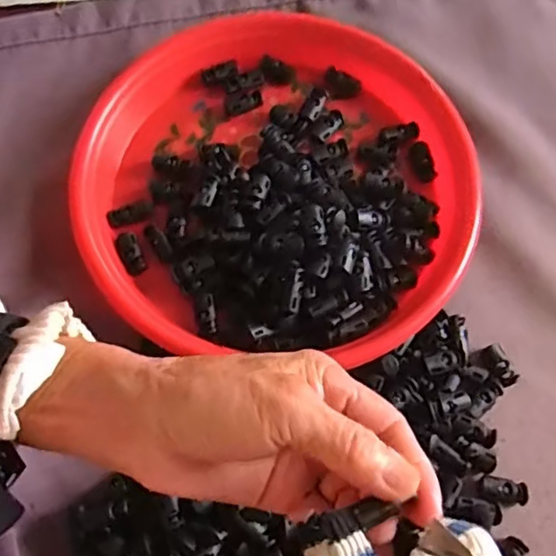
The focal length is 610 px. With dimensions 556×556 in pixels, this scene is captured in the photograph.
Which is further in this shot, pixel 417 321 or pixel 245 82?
pixel 245 82

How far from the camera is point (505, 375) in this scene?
373mm

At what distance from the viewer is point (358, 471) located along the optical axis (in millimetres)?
216

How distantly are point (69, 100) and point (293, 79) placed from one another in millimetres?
163

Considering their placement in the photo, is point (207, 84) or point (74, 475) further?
point (207, 84)

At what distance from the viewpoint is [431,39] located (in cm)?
45.6

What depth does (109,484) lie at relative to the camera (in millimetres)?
343

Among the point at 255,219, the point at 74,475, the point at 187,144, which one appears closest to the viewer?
the point at 74,475

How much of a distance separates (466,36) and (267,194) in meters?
0.20

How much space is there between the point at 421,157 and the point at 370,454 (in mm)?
261

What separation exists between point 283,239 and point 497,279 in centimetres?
14.5

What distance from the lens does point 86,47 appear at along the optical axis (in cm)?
45.9

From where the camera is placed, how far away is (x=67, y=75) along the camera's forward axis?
1.486ft

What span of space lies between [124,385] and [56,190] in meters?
0.21

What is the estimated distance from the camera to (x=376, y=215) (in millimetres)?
402

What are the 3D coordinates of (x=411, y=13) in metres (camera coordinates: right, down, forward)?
(0.101, -0.199, 0.470)

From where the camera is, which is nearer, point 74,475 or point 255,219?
point 74,475

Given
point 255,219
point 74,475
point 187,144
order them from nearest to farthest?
point 74,475, point 255,219, point 187,144

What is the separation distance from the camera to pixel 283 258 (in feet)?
1.22

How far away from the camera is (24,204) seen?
408 mm

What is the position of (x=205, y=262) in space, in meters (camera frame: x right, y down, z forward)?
(-0.046, -0.009, 0.384)

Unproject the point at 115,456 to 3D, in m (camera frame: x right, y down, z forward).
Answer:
(-0.066, 0.073, 0.243)

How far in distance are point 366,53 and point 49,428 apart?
326 mm
